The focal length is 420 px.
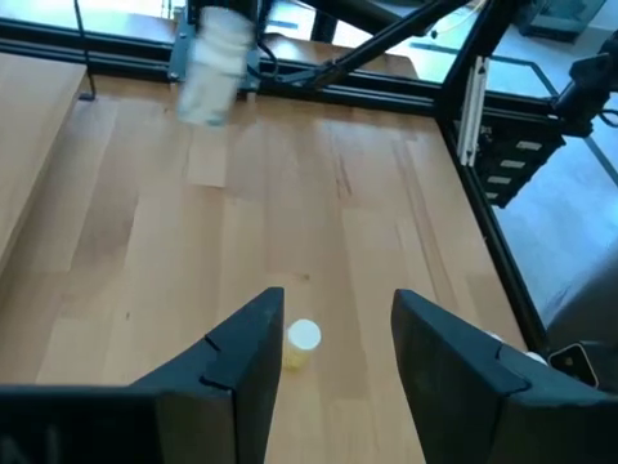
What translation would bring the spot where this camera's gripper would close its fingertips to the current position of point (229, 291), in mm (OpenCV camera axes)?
(-88, 40, 306)

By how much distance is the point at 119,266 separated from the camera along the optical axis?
0.41m

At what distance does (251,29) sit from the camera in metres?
0.32

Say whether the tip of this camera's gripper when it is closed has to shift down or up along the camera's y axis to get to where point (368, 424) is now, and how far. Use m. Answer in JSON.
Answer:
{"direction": "down", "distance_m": 0.151}

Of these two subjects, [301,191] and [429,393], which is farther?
[301,191]

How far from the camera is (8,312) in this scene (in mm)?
355

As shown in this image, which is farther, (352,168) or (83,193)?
(352,168)

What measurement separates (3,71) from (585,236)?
2.02 meters

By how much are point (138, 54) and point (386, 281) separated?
0.48 m

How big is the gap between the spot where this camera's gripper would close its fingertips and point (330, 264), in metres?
0.35

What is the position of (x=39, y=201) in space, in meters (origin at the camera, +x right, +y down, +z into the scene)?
(-0.282, -0.032, 0.427)

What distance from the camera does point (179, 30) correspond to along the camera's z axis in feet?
2.05

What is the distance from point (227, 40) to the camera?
309 mm

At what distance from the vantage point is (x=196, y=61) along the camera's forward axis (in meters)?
0.32

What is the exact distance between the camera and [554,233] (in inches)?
68.53

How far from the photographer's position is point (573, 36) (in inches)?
122.76

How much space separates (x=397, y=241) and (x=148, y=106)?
0.37m

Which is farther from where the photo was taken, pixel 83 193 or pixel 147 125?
pixel 147 125

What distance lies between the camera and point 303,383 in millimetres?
378

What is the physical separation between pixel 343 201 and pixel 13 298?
360 millimetres

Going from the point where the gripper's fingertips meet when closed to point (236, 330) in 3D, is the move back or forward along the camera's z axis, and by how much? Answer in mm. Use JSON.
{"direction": "back", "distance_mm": 32}

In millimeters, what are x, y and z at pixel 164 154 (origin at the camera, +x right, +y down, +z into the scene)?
(-178, -95, 507)

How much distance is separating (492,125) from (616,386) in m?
0.44

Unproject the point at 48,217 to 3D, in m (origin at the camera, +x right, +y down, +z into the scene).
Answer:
(-0.267, -0.015, 0.419)

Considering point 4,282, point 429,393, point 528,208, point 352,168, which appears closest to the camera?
point 429,393

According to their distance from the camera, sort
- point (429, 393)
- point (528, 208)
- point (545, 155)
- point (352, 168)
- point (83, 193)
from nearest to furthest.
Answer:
point (429, 393) < point (83, 193) < point (352, 168) < point (545, 155) < point (528, 208)

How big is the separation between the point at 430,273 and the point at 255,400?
1.462 feet
